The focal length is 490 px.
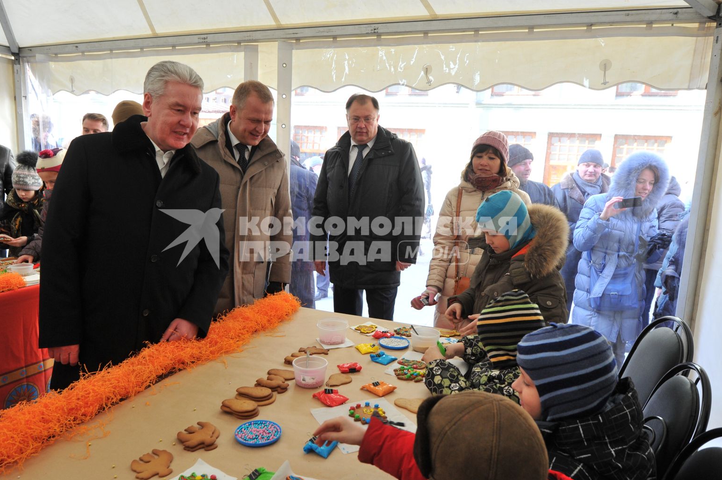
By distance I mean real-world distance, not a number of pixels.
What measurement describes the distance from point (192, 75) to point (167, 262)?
72cm

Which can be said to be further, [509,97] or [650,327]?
[509,97]

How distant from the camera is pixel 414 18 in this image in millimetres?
3970

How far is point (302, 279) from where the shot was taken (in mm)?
4567

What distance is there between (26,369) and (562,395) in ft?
9.59

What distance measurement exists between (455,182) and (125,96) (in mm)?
3869

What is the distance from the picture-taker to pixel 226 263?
2156 mm

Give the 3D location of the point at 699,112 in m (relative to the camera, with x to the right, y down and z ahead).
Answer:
(2.36, -0.89, 3.55)

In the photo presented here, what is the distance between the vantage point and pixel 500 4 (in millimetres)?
3686

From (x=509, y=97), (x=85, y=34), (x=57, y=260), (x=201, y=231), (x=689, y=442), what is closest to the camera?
(x=689, y=442)

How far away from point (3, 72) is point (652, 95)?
6.63 m

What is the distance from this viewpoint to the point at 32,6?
4.88 meters

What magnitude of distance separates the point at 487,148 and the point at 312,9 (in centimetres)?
206

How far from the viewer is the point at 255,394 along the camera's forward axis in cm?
151

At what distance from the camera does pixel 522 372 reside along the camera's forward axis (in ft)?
4.10

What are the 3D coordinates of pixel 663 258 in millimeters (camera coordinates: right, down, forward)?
(2230, 135, 3740)

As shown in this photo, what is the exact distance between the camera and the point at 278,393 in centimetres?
159

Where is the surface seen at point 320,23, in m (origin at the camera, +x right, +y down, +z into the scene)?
(-0.35, -1.85, 4.19)

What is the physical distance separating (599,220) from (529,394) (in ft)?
9.61

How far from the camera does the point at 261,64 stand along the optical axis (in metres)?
4.44

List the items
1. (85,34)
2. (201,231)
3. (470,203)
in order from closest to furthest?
(201,231)
(470,203)
(85,34)

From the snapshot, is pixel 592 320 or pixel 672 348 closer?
pixel 672 348

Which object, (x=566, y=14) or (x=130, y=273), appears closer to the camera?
(x=130, y=273)
